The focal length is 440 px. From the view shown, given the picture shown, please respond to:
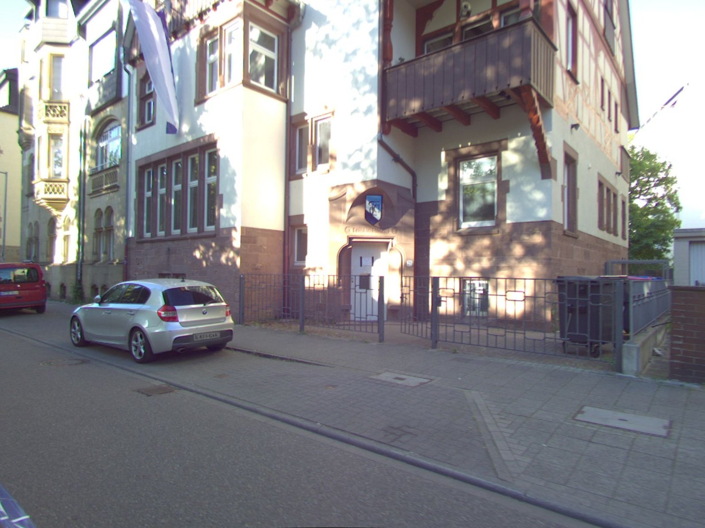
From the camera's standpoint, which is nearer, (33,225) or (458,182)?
(458,182)

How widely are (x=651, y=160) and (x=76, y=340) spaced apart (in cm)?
3227

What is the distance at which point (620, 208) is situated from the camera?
17600 millimetres

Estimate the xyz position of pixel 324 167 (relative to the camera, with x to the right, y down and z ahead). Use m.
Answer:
(-0.75, -2.53, 11.89)

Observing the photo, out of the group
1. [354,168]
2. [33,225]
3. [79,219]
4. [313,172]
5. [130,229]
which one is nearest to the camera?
[354,168]

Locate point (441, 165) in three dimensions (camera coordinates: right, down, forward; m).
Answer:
(2.35, -2.55, 11.80)

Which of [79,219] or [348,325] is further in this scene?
[79,219]

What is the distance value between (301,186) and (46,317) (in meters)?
9.66

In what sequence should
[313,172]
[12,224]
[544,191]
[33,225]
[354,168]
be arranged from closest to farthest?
[544,191]
[354,168]
[313,172]
[33,225]
[12,224]

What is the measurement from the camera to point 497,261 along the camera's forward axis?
10834mm

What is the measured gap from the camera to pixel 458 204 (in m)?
11.6

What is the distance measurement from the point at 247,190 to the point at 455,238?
5651mm

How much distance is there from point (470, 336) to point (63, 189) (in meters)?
18.8

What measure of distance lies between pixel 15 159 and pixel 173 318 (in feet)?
99.0

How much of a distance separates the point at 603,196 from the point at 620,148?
3762 mm

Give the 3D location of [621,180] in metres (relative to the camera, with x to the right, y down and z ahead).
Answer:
(10.60, -3.22, 17.81)

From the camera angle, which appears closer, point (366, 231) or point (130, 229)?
point (366, 231)

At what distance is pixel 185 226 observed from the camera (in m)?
13.6

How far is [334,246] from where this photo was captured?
11.5 m

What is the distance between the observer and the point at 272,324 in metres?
11.2

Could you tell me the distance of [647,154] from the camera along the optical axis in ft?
97.4

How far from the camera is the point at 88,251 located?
18.0m

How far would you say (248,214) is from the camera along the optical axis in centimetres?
1180
